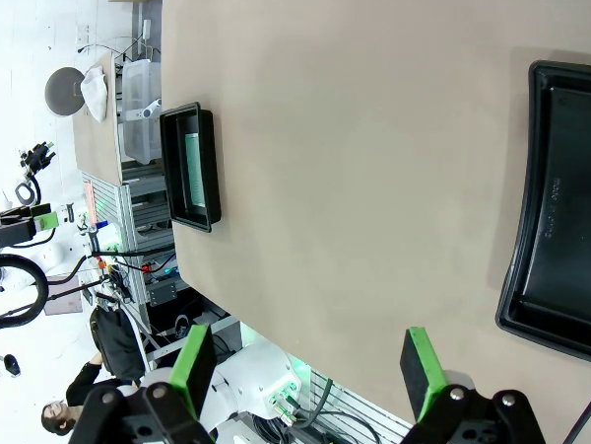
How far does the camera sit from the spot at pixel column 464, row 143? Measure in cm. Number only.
24.9

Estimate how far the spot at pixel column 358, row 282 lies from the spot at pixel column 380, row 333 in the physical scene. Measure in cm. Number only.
6.0

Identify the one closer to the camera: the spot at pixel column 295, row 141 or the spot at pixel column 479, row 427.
spot at pixel column 479, row 427

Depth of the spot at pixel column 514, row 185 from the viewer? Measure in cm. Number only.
22.6

